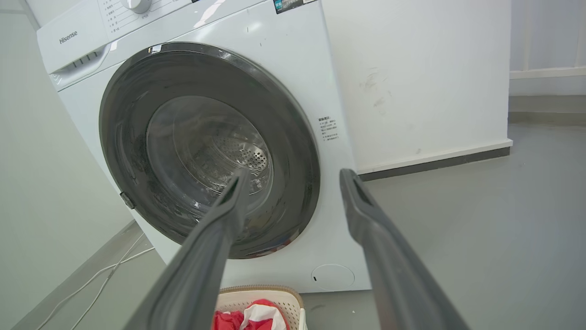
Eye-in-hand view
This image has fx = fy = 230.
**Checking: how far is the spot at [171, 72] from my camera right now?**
About 38.9 cm from the camera.

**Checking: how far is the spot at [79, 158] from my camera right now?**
About 110.1 cm from the camera.

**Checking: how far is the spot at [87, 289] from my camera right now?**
About 98.8 cm from the camera.

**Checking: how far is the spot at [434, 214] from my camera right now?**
About 80.0 cm from the camera.

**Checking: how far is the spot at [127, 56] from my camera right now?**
About 42.5 cm from the camera.

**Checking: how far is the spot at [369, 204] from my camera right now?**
About 8.5 cm from the camera.

